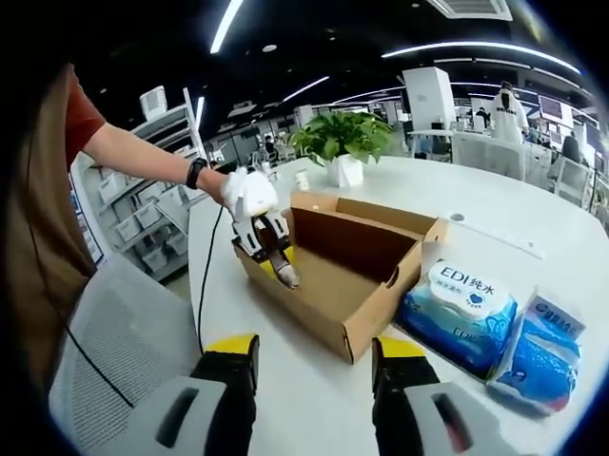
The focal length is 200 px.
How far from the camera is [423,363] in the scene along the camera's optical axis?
0.232ft

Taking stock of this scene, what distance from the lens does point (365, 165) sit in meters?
1.007

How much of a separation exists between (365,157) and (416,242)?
0.522 meters

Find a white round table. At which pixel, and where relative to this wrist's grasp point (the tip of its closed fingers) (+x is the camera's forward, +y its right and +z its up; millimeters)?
(314,399), offset (49, -11, -119)

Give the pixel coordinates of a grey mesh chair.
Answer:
(124,332)

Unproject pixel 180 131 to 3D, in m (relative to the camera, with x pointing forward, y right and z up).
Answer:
(2.272, -2.121, 1.796)

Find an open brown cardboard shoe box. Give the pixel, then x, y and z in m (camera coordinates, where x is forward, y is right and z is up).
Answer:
(371, 313), at (0.186, 0.057, -0.068)

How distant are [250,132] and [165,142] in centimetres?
320.6

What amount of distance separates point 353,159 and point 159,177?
63.1 centimetres

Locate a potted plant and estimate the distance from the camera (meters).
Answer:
(340,142), 0.629 meters

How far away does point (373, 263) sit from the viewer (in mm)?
317

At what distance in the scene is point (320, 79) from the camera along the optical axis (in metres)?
3.997

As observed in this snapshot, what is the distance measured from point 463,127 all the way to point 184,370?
16.551 feet

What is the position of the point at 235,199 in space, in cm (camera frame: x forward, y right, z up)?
(26.7, -11.3, 6.4)

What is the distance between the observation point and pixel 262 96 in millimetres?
4227

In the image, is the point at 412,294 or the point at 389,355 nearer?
the point at 389,355

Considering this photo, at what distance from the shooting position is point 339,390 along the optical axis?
0.593 feet

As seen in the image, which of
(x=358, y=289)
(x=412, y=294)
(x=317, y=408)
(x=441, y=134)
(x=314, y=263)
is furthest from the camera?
(x=441, y=134)

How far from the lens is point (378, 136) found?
60.2cm

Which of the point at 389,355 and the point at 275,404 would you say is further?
the point at 275,404

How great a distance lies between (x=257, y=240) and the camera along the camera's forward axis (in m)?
0.335
